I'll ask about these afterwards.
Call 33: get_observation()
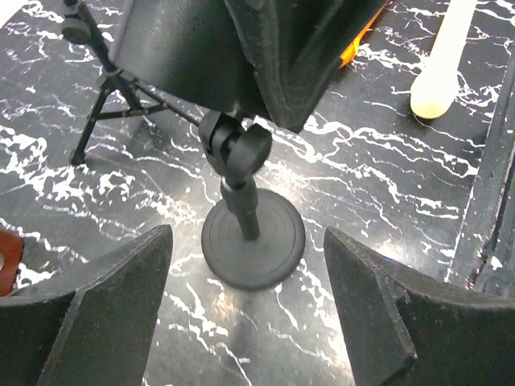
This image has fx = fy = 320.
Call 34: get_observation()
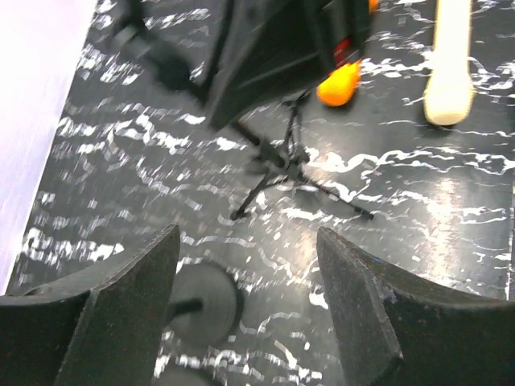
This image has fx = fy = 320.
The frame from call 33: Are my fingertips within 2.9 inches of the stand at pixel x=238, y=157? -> Yes
